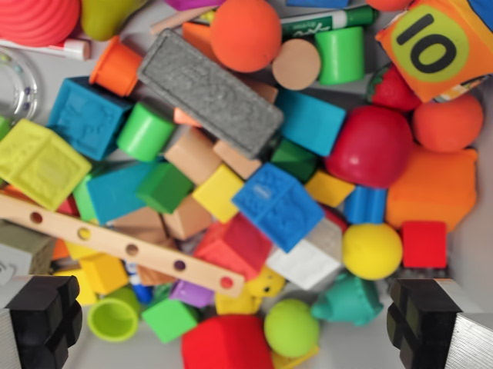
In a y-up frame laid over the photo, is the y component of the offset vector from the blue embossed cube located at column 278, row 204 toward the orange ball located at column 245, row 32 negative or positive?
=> Positive
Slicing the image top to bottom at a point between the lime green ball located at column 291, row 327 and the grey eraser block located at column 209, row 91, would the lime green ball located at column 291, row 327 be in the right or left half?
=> Right
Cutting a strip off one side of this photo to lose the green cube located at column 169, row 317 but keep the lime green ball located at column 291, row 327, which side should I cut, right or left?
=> Left
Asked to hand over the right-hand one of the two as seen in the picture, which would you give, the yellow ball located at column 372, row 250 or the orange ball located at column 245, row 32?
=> The yellow ball
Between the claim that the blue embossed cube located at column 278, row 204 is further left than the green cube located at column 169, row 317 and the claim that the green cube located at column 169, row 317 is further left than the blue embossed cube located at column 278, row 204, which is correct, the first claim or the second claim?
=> The second claim
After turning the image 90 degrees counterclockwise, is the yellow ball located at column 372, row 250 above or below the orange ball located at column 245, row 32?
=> Above
